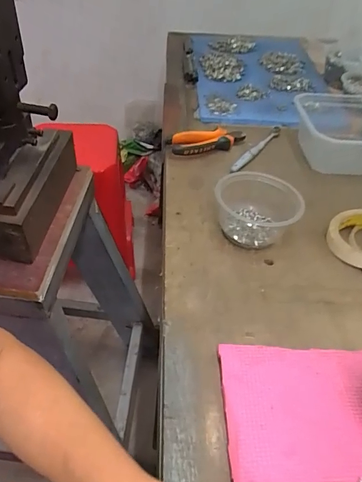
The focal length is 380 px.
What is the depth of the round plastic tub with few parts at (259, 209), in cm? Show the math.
Edge pixels: (216, 209), (305, 209)
Actual size across the line of sight ≈ 12.5 cm
Size in pixels = 305 - 216 = 89 px
Depth = focal length * actual size / size in pixels = 380 * 12.5 / 89 = 53.4 cm
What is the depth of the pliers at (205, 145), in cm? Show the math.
Edge pixels: (170, 145), (245, 136)
Actual size across the line of sight ≈ 13.7 cm
Size in pixels = sqrt((245 - 170)^2 + (145 - 136)^2) = 76 px
Depth = focal length * actual size / size in pixels = 380 * 13.7 / 76 = 68.5 cm
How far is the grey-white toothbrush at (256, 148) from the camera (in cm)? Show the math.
Edge pixels: (230, 172), (281, 127)
Actual size across the line of sight ≈ 12.2 cm
Size in pixels = sqrt((281 - 230)^2 + (172 - 127)^2) = 68 px
Depth = focal length * actual size / size in pixels = 380 * 12.2 / 68 = 68.2 cm
